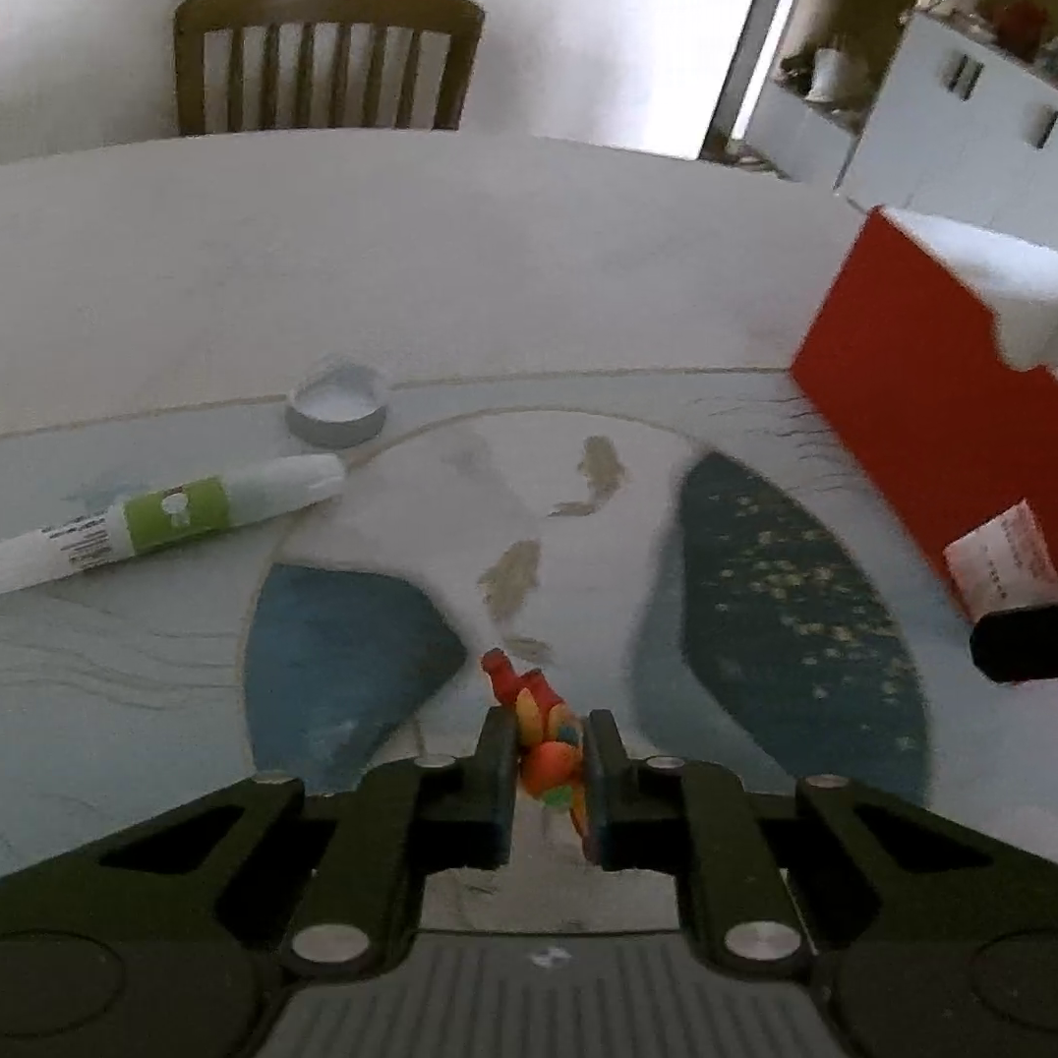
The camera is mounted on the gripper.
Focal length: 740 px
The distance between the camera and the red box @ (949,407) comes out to 26.9 centimetres.
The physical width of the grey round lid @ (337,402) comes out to 3.8 centimetres.
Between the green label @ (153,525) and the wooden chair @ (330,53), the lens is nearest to the green label.
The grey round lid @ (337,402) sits 26.9 centimetres from the camera.
